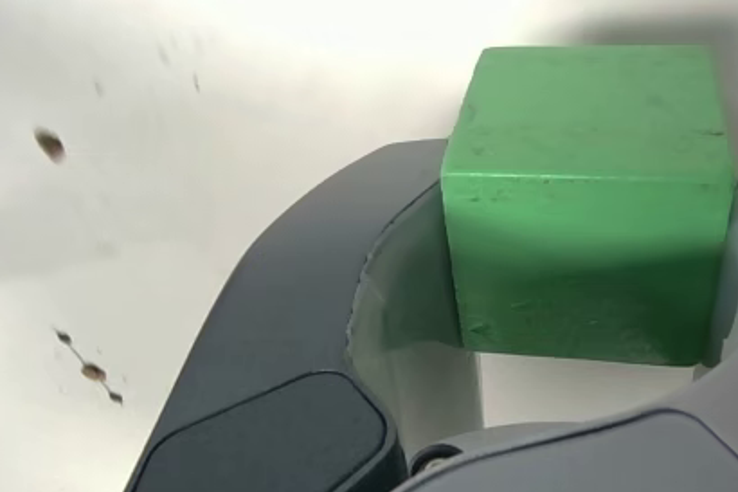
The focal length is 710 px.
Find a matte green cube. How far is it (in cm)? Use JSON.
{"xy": [593, 202], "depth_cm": 9.5}
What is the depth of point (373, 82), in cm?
19.5
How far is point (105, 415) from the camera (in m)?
0.319
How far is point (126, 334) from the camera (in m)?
0.281
